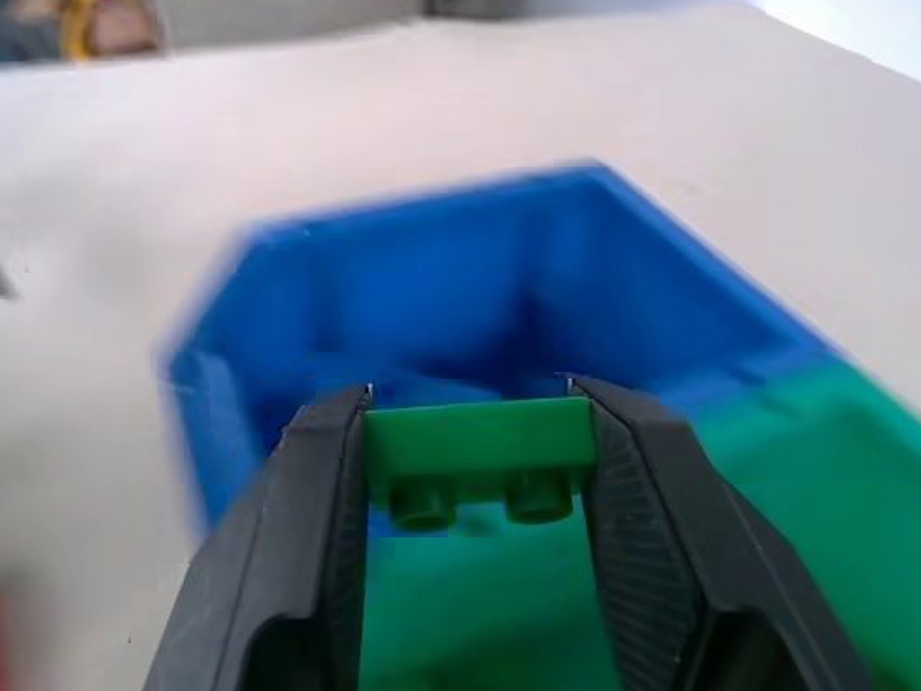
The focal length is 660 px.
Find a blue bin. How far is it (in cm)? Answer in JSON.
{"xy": [615, 276], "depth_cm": 25.0}
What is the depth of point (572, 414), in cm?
8.9
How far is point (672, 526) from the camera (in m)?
0.063
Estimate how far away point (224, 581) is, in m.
0.060
